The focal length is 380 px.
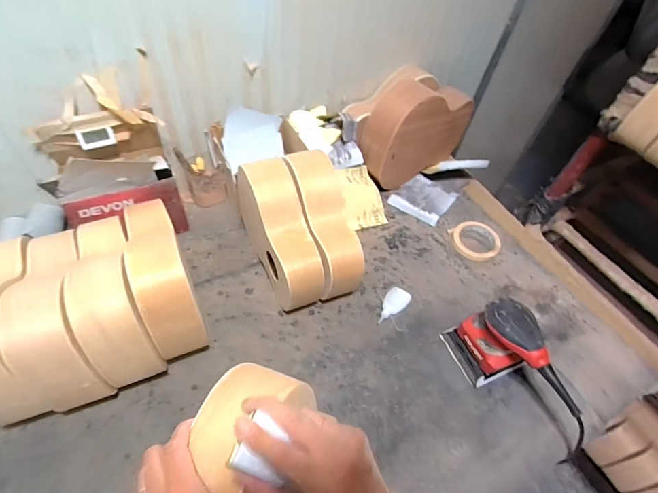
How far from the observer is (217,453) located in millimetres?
330

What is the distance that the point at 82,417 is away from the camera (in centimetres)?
56.3

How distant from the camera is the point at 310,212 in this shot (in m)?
0.64

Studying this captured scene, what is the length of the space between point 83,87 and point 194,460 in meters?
0.62

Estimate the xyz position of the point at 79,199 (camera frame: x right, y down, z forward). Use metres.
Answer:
(-0.429, -0.080, 0.633)

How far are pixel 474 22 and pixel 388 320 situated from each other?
74.1cm

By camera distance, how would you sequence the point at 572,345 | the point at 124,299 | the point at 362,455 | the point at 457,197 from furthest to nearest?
the point at 457,197 → the point at 572,345 → the point at 124,299 → the point at 362,455

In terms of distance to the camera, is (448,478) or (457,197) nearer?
(448,478)

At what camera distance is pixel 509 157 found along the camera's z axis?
5.004 feet

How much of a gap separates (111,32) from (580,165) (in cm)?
100.7

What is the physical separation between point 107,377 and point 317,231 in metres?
0.37

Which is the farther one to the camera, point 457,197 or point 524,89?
point 524,89

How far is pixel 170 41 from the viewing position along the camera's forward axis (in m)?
0.63

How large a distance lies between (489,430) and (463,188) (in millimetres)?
558

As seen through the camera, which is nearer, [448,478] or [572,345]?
[448,478]

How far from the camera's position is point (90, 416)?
0.57 metres

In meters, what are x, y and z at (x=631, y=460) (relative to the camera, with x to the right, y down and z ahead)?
(0.788, 0.557, 1.014)

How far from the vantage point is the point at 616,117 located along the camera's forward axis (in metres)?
0.79

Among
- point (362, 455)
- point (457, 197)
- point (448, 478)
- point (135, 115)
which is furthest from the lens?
point (457, 197)

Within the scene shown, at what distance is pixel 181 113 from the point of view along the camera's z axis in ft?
2.41

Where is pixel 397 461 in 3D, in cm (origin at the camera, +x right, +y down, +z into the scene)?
(10.4, 32.7, 57.8)

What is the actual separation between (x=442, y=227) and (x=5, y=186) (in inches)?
34.46

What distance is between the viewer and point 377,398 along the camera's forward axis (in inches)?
24.95
